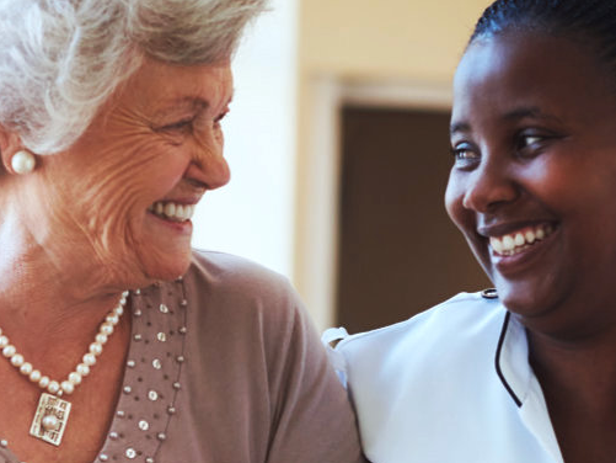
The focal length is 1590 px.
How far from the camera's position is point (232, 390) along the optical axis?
4.70 feet

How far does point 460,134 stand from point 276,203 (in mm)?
6373

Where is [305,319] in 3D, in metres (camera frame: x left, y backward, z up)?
(0.00, -1.50, -0.08)

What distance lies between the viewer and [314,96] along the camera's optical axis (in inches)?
321

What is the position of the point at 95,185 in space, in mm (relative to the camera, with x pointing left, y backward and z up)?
(176, -1323, 39)

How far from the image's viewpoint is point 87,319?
1412 millimetres

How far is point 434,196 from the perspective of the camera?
367 inches

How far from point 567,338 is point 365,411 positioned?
197mm

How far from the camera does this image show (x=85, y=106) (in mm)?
1286

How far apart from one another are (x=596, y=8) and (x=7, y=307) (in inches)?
21.5

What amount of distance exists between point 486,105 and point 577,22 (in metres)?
0.09

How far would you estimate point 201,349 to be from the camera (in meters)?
1.45

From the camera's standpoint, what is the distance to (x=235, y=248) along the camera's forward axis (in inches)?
306

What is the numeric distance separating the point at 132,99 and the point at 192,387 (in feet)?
0.89

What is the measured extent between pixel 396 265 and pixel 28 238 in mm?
8092

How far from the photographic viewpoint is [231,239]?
25.7ft

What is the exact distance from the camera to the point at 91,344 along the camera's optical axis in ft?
4.61

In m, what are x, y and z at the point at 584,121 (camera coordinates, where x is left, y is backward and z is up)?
(-0.22, -1.33, 0.09)
